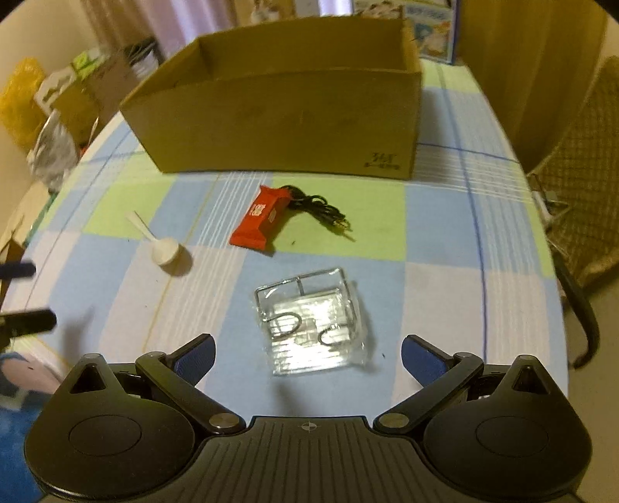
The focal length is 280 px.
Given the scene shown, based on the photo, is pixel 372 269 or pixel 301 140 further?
pixel 301 140

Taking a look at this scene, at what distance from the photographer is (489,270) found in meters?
0.228

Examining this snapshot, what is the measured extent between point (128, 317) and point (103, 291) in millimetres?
62

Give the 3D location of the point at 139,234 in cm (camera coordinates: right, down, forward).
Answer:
(-20.7, -4.1, 31.0)

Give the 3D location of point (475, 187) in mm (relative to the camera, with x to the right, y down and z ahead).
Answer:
(188, -90, 278)

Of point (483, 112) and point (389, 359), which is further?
point (483, 112)

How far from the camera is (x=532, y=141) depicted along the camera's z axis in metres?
0.650

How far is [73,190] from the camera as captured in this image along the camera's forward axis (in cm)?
40.2

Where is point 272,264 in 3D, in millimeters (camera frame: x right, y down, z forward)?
(-33, -3, 263)

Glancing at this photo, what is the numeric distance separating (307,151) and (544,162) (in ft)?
2.711

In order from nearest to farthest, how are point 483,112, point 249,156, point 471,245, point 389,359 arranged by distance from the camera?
point 389,359
point 471,245
point 249,156
point 483,112

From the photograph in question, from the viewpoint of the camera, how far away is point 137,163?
0.392 meters

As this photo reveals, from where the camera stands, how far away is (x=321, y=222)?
27.9 cm

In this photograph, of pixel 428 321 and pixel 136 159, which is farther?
pixel 136 159

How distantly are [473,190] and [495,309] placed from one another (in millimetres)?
139

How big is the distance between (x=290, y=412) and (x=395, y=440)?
16.7cm

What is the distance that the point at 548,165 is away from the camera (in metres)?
0.609

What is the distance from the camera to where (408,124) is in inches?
8.87

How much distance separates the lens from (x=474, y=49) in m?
0.481

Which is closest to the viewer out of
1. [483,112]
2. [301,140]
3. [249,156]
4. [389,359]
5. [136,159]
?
[389,359]

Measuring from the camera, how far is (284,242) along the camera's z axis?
27.3 cm

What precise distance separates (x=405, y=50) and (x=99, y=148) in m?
0.594

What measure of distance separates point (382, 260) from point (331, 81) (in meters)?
0.161
